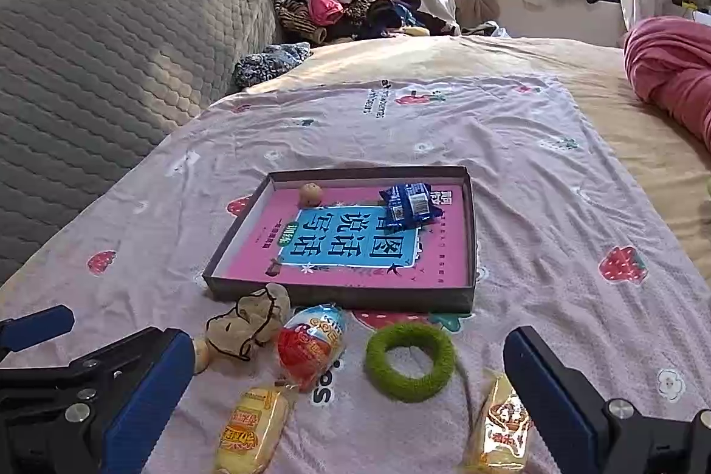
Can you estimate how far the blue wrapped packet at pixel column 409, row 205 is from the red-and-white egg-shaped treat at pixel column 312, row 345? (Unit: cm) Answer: It comes to 23.1 centimetres.
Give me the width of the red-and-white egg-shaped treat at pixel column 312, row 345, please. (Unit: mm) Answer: I'd put it at 73 millimetres.
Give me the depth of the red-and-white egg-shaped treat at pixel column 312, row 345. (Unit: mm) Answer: 295 millimetres from the camera.
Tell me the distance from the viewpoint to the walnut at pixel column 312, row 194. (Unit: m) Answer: About 0.528 metres.
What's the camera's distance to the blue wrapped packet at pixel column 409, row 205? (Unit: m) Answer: Its depth is about 0.461 metres.
